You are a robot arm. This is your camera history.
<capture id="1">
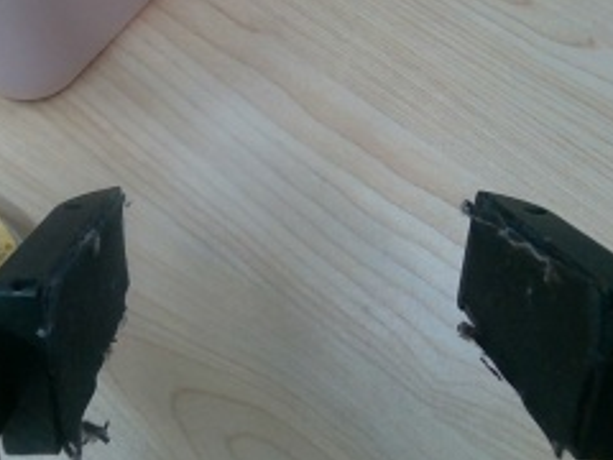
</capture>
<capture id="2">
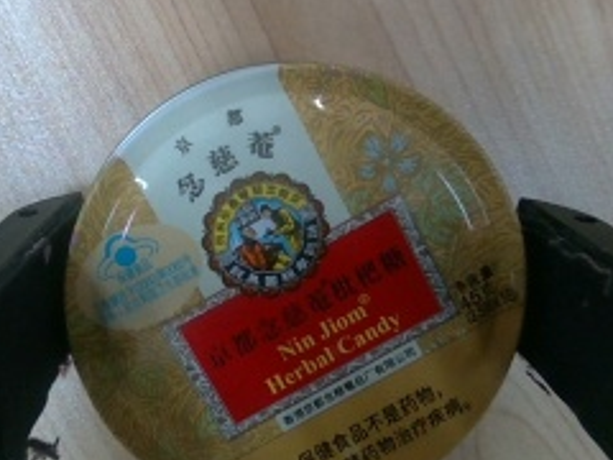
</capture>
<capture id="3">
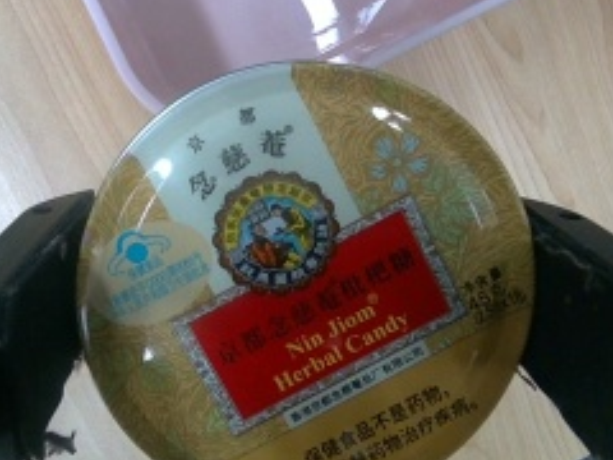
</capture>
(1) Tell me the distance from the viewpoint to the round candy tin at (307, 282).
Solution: around 7.8cm
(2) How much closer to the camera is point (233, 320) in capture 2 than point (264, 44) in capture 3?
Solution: 17.5cm
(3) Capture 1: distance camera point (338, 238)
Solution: around 20.0cm
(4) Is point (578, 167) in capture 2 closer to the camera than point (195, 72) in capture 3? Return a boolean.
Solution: true
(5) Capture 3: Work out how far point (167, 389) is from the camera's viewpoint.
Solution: around 7.8cm
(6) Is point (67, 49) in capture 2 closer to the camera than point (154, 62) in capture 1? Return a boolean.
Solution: true
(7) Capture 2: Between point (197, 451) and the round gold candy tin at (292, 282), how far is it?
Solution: around 2.7cm
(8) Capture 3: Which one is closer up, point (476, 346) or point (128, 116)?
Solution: point (476, 346)
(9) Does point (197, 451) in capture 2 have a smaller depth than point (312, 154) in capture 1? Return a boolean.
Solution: true
